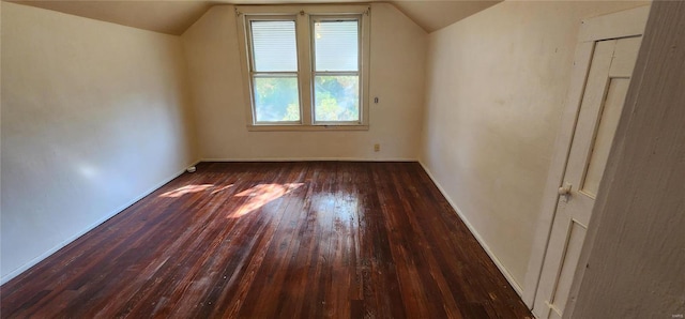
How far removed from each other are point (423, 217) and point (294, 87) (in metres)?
2.75

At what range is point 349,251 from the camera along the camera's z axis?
2.46 meters

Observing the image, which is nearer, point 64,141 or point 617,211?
point 617,211

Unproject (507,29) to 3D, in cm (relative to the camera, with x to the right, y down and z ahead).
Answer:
(118, -93, 217)

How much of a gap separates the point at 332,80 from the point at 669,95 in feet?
14.3

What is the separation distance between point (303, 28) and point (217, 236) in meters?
3.02

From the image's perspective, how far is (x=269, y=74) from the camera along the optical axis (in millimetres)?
4516

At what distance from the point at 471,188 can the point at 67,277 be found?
325 cm

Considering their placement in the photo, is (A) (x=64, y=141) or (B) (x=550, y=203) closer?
(B) (x=550, y=203)

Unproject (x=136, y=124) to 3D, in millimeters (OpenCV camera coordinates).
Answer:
(-2348, -396, 3449)

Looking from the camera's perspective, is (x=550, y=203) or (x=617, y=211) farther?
(x=550, y=203)

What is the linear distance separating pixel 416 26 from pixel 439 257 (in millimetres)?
3237

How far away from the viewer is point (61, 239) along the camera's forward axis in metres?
2.50

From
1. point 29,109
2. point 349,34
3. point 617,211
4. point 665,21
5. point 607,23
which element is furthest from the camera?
point 349,34

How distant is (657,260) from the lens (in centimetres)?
40

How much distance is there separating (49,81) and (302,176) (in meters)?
2.67

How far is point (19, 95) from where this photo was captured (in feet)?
7.12

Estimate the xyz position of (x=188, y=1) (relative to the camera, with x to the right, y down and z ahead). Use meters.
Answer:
(-1.79, -1.84, 3.53)

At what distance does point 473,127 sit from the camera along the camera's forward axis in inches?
109

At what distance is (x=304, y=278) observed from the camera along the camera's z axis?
2135 millimetres

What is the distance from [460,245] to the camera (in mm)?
2523

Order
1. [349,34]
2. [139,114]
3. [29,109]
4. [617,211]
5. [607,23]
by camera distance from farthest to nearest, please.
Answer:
[349,34], [139,114], [29,109], [607,23], [617,211]

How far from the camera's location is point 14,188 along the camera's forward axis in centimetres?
214
